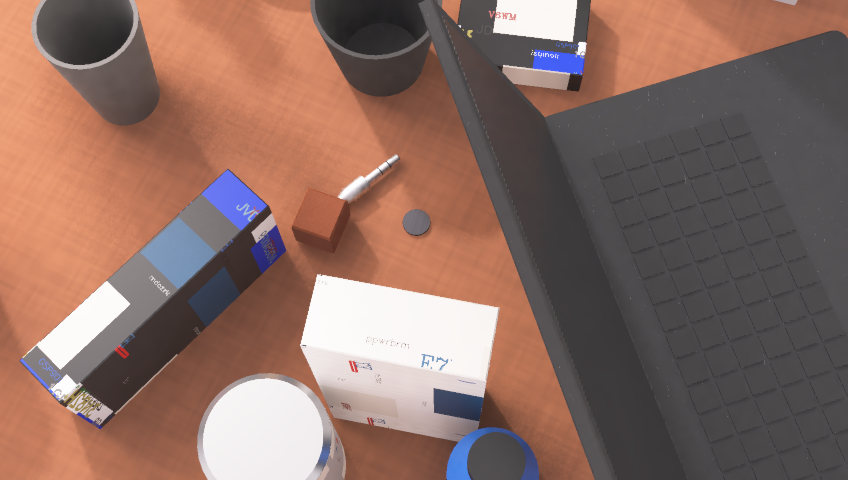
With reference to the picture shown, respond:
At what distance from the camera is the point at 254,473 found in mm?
607

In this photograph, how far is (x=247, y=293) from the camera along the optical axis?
757 mm

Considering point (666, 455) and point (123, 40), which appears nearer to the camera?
point (666, 455)

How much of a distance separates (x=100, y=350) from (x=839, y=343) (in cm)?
46.4

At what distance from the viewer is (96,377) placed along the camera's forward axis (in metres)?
0.66

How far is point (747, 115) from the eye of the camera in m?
0.78

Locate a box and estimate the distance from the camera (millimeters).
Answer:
(399, 356), 550 millimeters

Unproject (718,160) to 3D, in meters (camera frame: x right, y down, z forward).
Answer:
(0.203, -0.055, 0.771)

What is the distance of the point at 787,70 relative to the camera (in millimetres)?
795

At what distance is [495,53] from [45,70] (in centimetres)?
32.8

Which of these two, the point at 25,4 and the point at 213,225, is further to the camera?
the point at 25,4

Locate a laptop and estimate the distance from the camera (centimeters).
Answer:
(682, 256), 74.8 centimeters

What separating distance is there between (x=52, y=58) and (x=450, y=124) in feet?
0.89

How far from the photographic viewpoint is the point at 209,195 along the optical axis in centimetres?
69.1

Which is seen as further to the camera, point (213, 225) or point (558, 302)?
point (213, 225)

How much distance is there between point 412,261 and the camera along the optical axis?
0.76m

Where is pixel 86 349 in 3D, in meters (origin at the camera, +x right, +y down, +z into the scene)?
(-0.198, 0.064, 0.658)

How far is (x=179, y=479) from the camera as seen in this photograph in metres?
0.71

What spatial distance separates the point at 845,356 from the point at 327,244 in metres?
0.34
